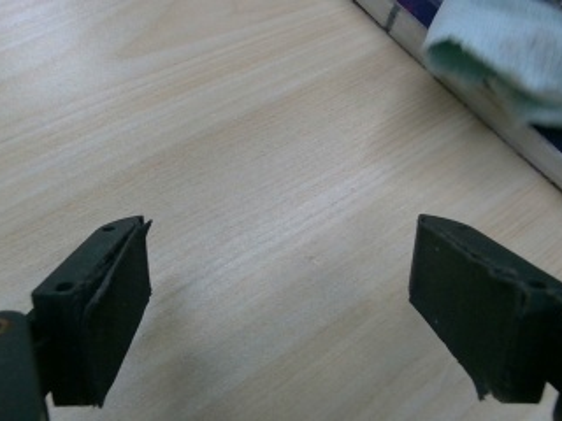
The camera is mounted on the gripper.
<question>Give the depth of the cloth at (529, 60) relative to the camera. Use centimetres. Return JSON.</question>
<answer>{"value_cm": 13.6}</answer>
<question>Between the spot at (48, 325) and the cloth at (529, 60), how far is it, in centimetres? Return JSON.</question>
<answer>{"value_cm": 16.0}</answer>
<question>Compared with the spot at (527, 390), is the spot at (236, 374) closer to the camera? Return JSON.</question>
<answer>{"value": false}</answer>
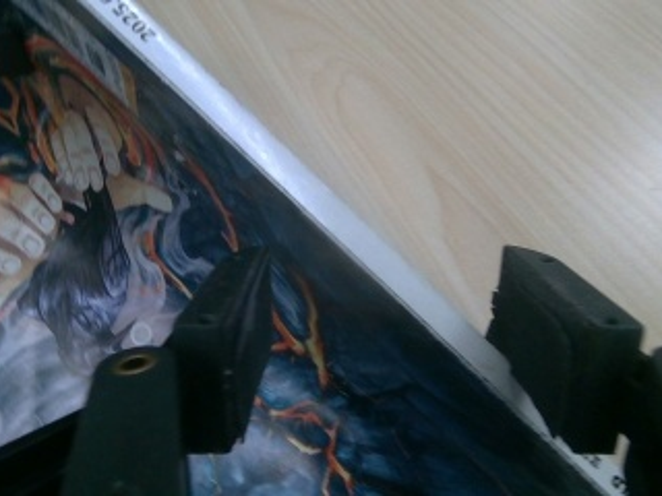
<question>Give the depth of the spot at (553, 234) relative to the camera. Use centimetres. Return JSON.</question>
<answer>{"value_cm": 19.1}</answer>
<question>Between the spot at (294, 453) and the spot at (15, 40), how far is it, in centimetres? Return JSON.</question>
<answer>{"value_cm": 14.2}</answer>
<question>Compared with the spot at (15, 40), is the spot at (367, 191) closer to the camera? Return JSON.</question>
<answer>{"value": false}</answer>
